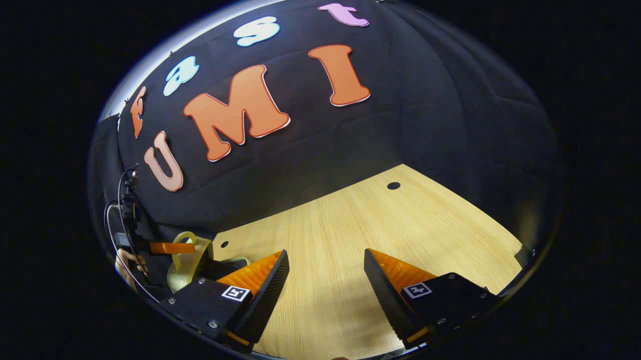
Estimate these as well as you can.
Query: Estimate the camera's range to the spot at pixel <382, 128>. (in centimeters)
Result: 56.6
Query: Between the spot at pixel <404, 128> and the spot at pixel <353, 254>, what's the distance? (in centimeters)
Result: 58.8
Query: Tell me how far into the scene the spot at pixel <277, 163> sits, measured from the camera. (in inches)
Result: 22.4
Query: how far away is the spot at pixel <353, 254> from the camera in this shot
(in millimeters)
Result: 383
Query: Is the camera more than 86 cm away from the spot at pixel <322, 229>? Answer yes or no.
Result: No.
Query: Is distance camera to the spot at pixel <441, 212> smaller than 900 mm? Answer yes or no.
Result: Yes.
